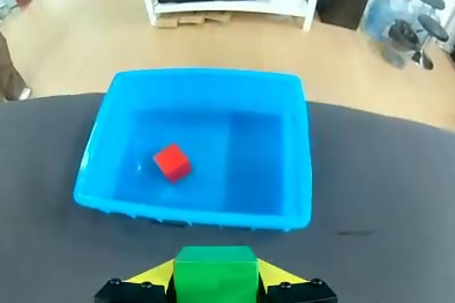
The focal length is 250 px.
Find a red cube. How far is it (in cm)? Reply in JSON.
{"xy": [172, 161], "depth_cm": 26.3}
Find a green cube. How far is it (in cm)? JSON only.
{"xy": [216, 294], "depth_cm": 9.2}
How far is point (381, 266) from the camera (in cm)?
24.1
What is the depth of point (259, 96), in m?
0.285
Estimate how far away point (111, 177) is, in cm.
27.5
